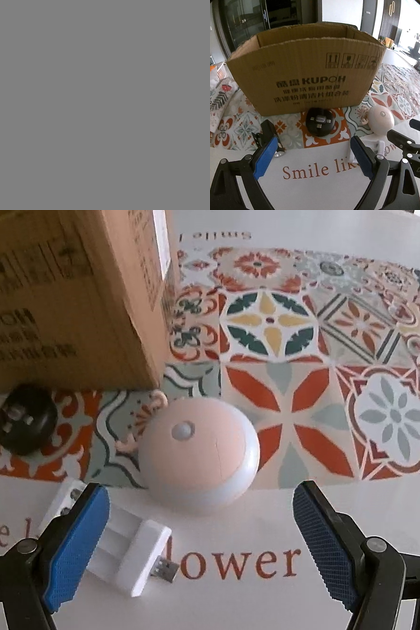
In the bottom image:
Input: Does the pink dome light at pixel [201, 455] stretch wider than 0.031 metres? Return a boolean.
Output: true
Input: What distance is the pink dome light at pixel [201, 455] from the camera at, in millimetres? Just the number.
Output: 153
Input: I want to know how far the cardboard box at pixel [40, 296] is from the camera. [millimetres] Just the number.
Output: 134
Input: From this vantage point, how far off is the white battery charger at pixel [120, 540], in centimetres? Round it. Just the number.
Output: 16
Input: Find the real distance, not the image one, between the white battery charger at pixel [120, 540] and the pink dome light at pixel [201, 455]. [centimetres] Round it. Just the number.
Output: 7
